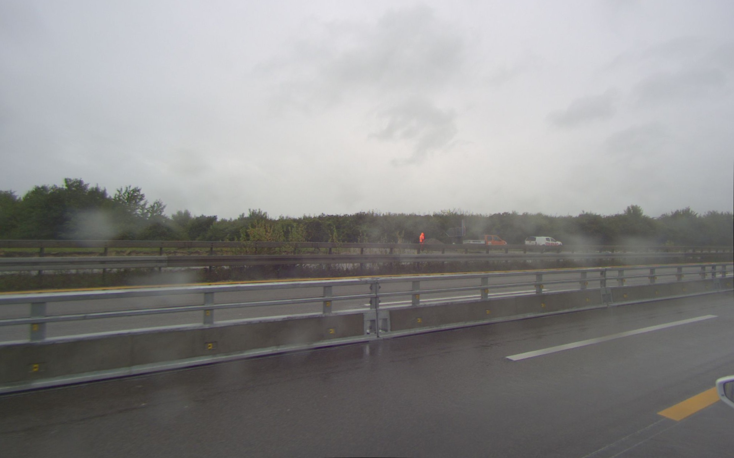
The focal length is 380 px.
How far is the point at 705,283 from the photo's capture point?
1197 cm

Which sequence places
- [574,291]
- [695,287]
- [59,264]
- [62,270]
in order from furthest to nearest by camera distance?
[695,287]
[62,270]
[59,264]
[574,291]

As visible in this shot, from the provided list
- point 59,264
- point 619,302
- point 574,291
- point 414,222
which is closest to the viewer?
point 574,291

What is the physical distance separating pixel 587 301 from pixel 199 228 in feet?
236

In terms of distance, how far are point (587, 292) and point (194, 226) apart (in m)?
72.8

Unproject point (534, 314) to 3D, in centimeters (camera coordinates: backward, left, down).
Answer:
(-719, -314, 152)

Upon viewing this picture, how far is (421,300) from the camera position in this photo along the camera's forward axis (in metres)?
5.81

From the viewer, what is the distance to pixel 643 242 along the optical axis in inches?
380

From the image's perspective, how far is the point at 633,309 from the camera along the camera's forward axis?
8.56 metres

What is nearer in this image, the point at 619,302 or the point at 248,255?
the point at 619,302

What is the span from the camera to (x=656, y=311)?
30.7 feet

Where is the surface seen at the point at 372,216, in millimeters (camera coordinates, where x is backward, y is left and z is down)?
(-61729, -484, -2403)

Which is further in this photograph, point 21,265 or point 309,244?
point 309,244

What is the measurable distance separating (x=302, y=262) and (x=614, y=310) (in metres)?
9.53

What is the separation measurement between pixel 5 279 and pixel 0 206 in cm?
6417

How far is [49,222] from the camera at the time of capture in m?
45.8

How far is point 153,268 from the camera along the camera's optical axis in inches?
434

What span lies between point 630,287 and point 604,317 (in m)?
0.91

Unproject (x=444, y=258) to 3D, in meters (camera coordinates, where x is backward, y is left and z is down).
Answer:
(-17.61, -3.46, 1.22)

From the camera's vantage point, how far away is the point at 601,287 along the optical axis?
27.8 feet

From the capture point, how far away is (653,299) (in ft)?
31.3

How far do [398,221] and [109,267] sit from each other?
167 feet

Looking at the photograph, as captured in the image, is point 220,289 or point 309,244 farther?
point 309,244
